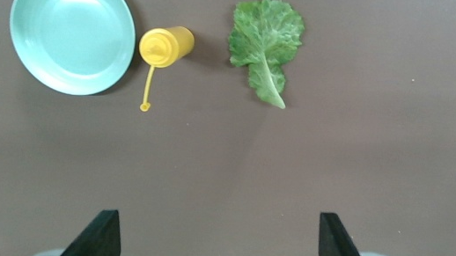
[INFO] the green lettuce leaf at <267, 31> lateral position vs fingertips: Right: 4.8 centimeters
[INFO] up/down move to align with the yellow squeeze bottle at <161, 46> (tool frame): Up: 9.1 centimeters
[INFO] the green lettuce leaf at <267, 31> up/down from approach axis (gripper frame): Up: 11.7 centimeters
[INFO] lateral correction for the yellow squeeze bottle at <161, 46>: Left: 8.5 centimeters
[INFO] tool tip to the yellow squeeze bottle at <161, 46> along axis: 25.1 centimeters
